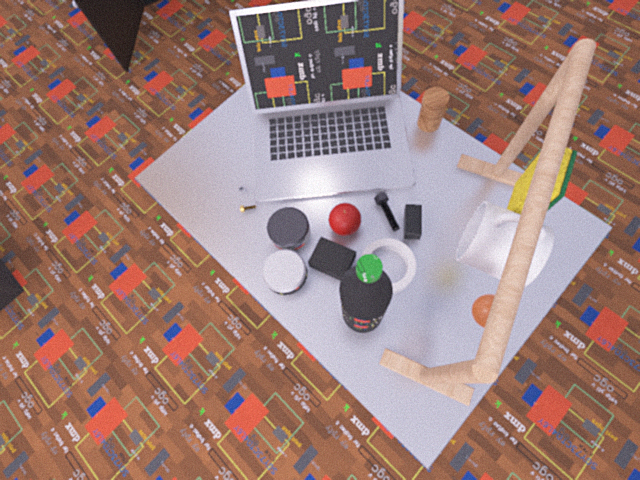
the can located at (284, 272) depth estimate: 71.4 cm
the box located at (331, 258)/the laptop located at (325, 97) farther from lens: the laptop
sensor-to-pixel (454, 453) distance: 114.5 cm
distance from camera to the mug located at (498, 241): 46.7 cm
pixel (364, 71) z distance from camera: 82.3 cm
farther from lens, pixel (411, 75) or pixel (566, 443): pixel (411, 75)
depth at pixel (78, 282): 143.5 cm
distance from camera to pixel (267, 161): 83.0 cm
